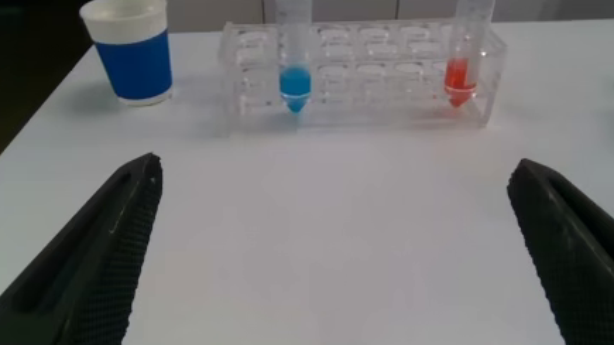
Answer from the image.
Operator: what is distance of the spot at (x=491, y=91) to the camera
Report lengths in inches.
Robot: 15.8 inches
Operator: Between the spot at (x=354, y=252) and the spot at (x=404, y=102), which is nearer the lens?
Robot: The spot at (x=354, y=252)
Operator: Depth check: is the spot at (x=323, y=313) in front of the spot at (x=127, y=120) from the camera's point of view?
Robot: Yes
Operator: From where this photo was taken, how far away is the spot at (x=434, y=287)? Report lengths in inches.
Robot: 11.1 inches
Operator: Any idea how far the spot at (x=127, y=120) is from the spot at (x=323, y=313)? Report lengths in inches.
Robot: 11.2 inches
